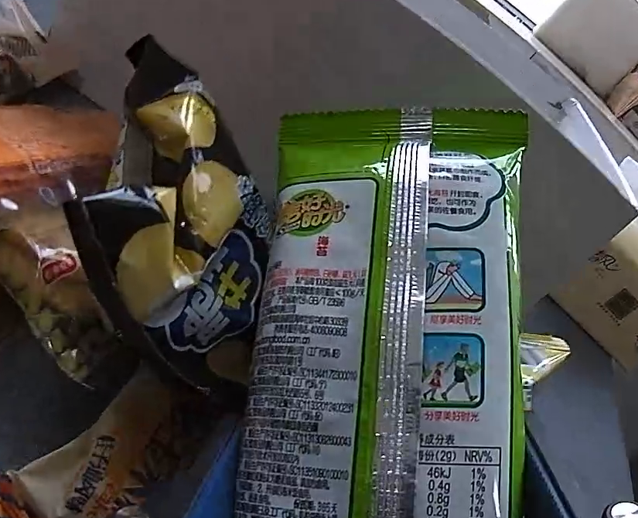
- The surface at x=404, y=426 is how far from the camera?
- 90 mm.
- Is the surface at x=621, y=329 nearer the camera than the surface at x=15, y=201, or is it the reverse?
- The surface at x=15, y=201.
- Camera distance of the surface at x=63, y=22?
- 209 mm.
- Find the distance between the surface at x=305, y=408 and the camera.
- 97 mm.
- If I'm looking through this camera, how far away is the surface at x=246, y=420?
- 100 mm.
